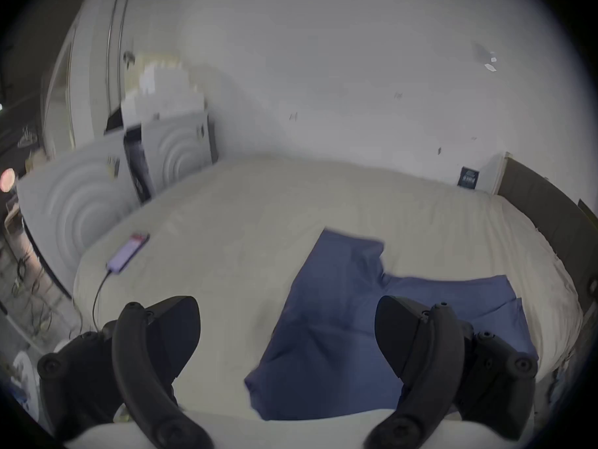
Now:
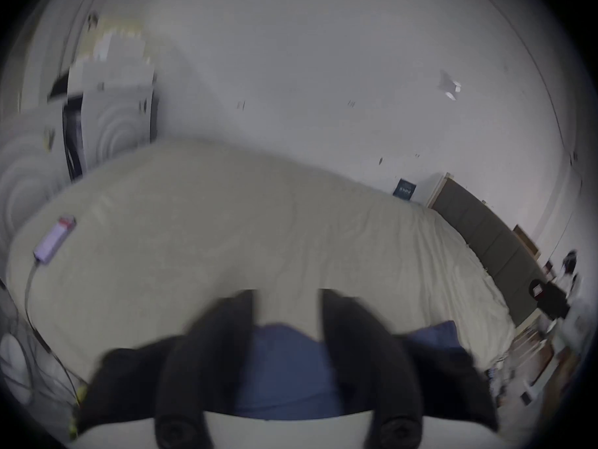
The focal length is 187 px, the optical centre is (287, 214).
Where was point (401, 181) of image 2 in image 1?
[463, 169]
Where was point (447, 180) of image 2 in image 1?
[508, 160]
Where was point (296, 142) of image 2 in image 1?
[353, 144]
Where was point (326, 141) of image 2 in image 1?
[382, 139]
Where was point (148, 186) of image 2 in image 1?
[216, 199]
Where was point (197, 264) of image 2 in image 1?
[267, 263]
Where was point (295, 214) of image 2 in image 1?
[359, 212]
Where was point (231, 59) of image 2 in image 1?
[273, 75]
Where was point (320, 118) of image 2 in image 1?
[371, 117]
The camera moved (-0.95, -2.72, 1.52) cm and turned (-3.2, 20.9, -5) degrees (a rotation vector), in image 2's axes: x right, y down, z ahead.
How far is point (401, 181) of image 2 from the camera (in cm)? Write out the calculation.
In image 1: (463, 169)
Lens distortion: too large to triangulate
Depth by eye ≈ 121.2 cm
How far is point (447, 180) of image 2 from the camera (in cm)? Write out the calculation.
In image 1: (508, 160)
Lens distortion: too large to triangulate
Depth by eye ≈ 106.8 cm
